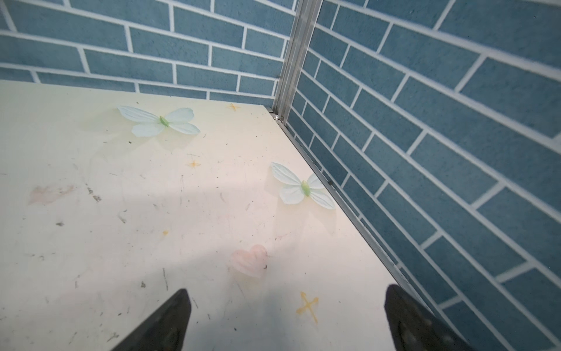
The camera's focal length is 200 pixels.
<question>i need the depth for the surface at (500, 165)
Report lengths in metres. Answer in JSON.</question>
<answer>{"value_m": 0.201}</answer>
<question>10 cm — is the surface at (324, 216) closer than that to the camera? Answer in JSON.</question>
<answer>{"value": false}</answer>
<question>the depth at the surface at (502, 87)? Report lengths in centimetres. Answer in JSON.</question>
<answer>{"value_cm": 19.5}</answer>
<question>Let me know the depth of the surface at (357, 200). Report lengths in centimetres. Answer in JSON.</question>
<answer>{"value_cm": 36.2}</answer>
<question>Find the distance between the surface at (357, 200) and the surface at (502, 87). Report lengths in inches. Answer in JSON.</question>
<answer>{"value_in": 8.7}</answer>
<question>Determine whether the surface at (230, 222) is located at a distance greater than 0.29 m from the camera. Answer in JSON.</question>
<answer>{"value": false}</answer>
